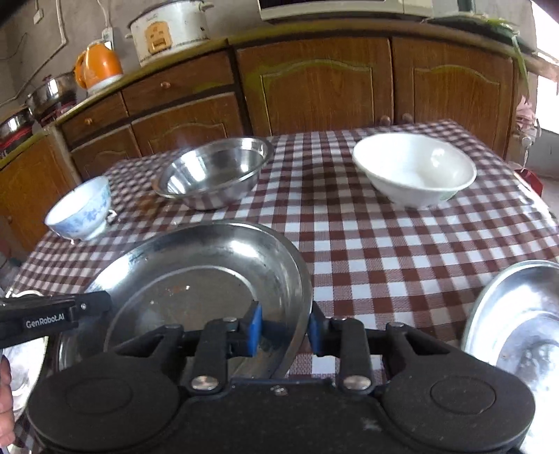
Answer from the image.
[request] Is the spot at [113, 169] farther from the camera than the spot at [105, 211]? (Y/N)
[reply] Y
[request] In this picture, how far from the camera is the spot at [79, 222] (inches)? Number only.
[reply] 11.1
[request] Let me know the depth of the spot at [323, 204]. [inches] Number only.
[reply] 11.7
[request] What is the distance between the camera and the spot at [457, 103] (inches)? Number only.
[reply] 18.6
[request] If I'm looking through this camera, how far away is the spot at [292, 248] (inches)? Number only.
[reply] 6.6
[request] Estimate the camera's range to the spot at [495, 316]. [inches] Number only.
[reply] 5.3
